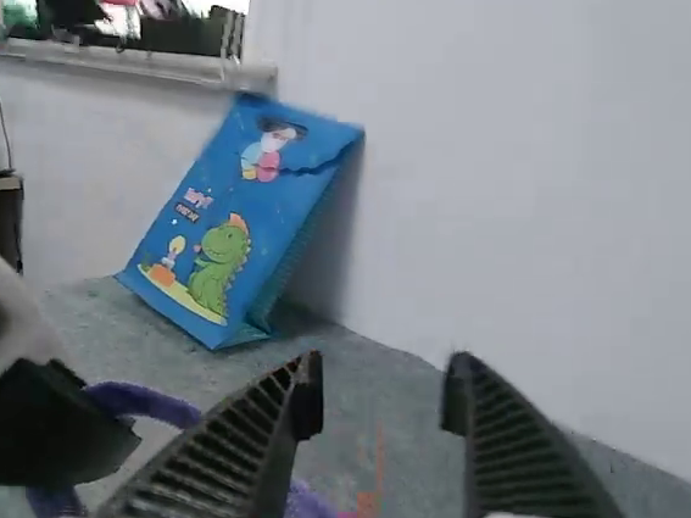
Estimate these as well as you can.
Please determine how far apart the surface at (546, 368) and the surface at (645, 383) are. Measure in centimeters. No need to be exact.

8

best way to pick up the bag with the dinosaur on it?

Gently, by its top edge

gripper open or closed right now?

Open

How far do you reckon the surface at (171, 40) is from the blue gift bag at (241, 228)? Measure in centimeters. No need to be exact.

42

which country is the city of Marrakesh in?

Morocco

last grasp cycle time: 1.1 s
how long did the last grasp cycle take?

1.1 s

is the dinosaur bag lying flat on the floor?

No, it's leaning against the wall.

